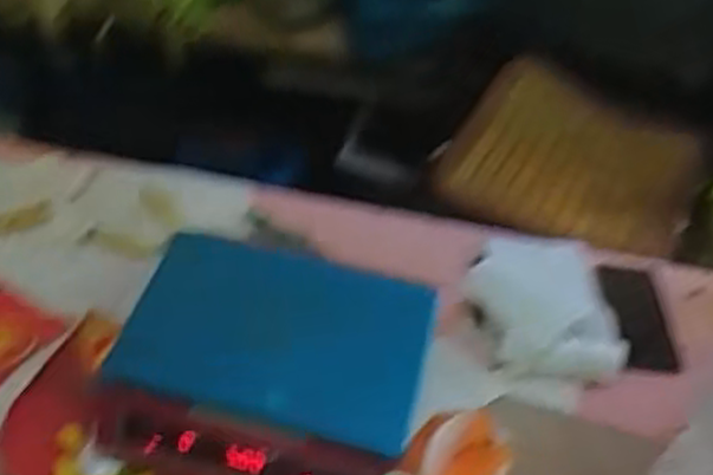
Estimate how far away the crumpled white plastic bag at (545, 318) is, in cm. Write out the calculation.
Edge pixels: (469, 308), (612, 310)
Physical size ≈ 16.7 cm
Size in the image = √((612 − 469)² + (310 − 308)²) = 143 px
Focal length ≈ 920 px
Depth = focal length × physical size ÷ size in the image = 920 × 16.7 ÷ 143 = 107.4 cm
